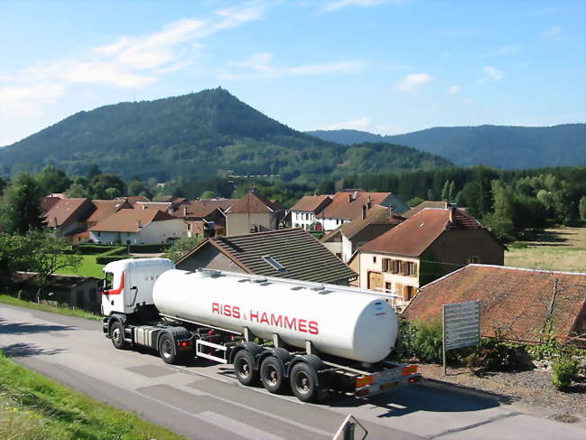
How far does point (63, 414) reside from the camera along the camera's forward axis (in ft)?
40.8

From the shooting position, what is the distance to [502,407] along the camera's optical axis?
1430 centimetres

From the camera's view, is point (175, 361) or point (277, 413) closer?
point (277, 413)

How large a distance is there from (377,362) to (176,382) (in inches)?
236

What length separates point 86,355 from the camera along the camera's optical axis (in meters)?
20.7

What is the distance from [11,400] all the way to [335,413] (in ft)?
23.3

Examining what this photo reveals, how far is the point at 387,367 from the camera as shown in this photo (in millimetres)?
15338

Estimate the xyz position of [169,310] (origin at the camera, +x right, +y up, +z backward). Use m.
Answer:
(-4.28, -3.13, -20.57)

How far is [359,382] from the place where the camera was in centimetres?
1404

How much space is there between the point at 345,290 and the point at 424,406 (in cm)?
353

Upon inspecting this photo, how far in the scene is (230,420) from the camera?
13.8 meters

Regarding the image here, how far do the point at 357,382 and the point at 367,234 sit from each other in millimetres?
46792

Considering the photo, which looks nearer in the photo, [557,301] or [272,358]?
[272,358]

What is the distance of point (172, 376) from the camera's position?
1801cm

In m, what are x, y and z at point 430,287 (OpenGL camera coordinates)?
(6.82, -3.37, -29.55)

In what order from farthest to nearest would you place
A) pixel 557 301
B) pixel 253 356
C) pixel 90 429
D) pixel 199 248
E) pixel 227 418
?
pixel 199 248 > pixel 557 301 > pixel 253 356 > pixel 227 418 > pixel 90 429

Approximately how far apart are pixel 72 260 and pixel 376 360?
35.9m

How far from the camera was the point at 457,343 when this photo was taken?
17.1m

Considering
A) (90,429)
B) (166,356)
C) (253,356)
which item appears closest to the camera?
(90,429)

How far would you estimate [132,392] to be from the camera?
16.2 metres

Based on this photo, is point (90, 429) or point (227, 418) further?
point (227, 418)

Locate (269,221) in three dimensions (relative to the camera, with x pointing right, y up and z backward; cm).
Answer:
(-305, -24, -7725)

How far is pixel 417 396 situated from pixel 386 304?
275 cm
